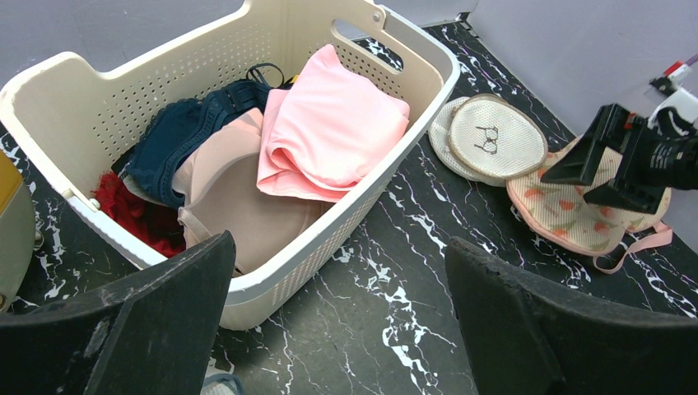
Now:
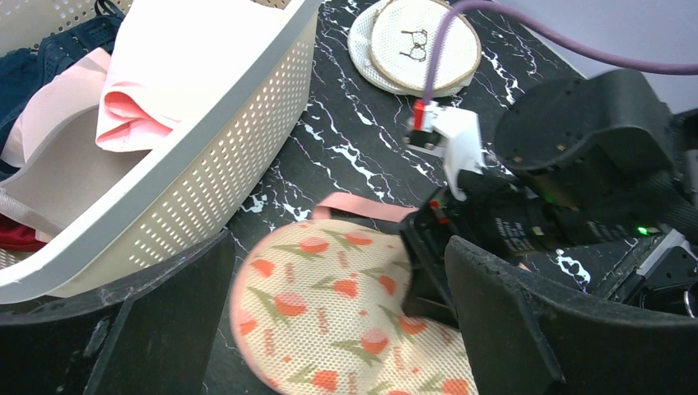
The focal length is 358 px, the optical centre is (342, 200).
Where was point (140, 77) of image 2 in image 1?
[294, 138]
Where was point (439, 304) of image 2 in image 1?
hidden
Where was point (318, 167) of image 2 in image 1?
[398, 231]
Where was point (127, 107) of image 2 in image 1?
[282, 159]
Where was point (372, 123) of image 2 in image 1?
[446, 199]
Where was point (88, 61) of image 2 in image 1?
[248, 117]
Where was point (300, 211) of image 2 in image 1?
[382, 267]
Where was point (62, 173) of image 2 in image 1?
[219, 204]
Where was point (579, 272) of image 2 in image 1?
hidden
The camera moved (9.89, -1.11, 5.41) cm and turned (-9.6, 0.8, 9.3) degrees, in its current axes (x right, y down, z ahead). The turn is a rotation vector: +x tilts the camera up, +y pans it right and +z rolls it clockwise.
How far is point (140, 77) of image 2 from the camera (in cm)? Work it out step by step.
In image 1: (294, 138)
Lens distortion: small
Corrected for the turn = (294, 138) rotated by (9.6, -0.8, -9.3) degrees = (272, 83)
Shift in x = 272 - 140 = 132 px
Pixels from centre = 272 - 342 = -70 px
Depth = (focal length * move right - pixels from centre * move ahead) / shift = (358 * 9.89 - (-70) * 5.41) / 132 = (3540.62 - (-378.7)) / 132 = 3919.32 / 132 = 29.7 cm
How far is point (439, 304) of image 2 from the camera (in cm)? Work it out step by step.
In image 1: hidden, so can't triangulate
Depth ≈ 29.3 cm
